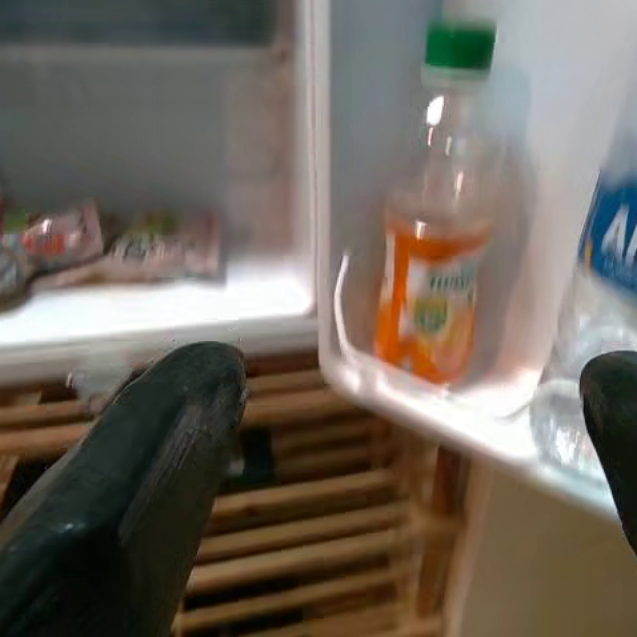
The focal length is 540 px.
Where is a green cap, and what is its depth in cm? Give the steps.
Pixel: (460, 43)
Endpoints: (427, 43), (494, 47)
Size in the image = √((494 - 427)² + (47 - 43)²) = 67 px
True size ≈ 2.7 cm
Depth = focal length · true size / size in the image = 540 · 2.7 / 67 = 21.8 cm
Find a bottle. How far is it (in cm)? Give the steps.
Pixel: (439, 213)
Endpoints: (391, 191), (493, 208)
Size in the image = √((493 - 391)² + (208 - 191)²) = 103 px
True size ≈ 5.0 cm
Depth = focal length · true size / size in the image = 540 · 5.0 / 103 = 26.2 cm
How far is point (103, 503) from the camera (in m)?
0.06
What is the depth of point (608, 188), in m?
0.20
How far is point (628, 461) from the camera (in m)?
0.08
